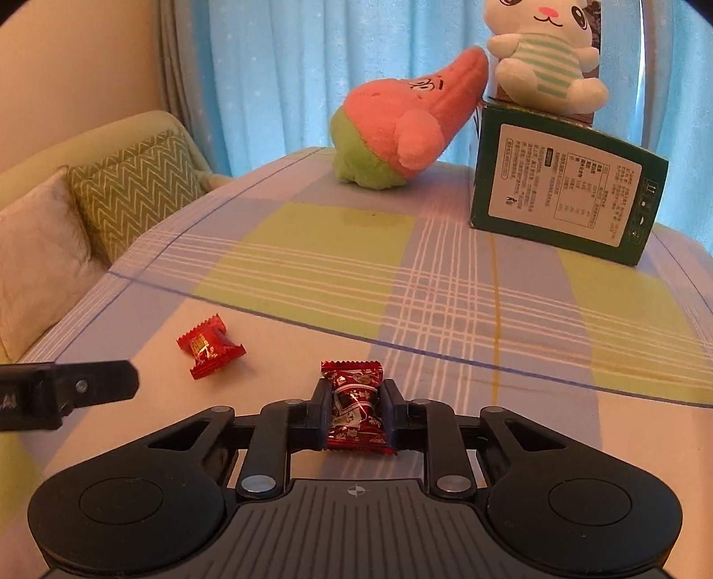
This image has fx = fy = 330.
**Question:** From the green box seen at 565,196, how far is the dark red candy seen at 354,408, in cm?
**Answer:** Somewhere around 28.0 cm.

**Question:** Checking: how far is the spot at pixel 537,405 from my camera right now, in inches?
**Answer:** Around 6.4 in.

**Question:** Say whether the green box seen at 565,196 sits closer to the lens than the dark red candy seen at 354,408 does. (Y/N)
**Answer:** N

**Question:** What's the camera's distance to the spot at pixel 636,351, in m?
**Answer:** Around 0.184 m.

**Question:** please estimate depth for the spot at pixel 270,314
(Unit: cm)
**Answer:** Roughly 22.2 cm from the viewpoint.

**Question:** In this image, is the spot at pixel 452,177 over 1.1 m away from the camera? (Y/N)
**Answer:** N

